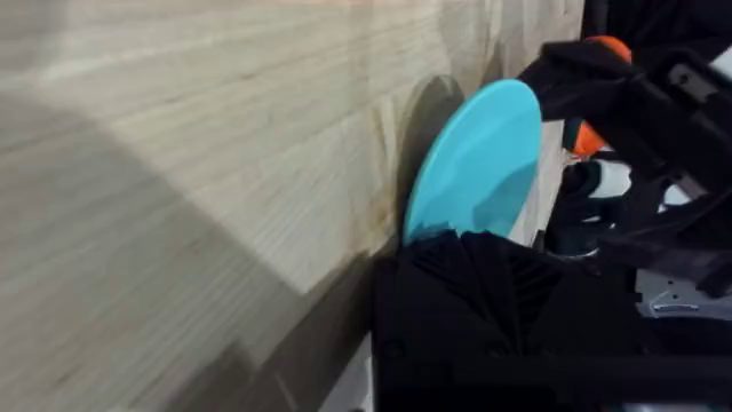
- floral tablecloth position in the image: not in view
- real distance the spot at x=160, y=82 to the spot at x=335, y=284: 8.7 cm
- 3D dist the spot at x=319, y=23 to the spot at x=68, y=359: 9.7 cm
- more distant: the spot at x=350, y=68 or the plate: the plate
